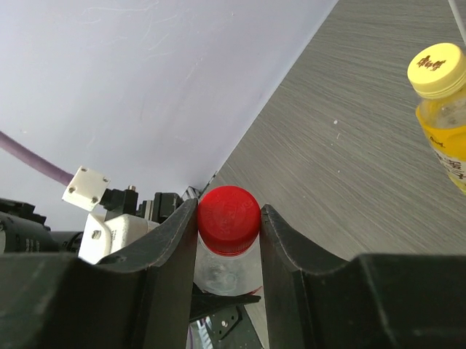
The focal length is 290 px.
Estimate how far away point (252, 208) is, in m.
0.133
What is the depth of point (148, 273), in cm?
6.2
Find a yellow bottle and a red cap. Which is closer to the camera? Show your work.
Yellow bottle: at (437, 69), depth ≈ 17.2 cm
Red cap: at (228, 211), depth ≈ 13.2 cm
Compare the depths: 13.2 < 17.2
Answer: red cap
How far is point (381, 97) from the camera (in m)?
0.446
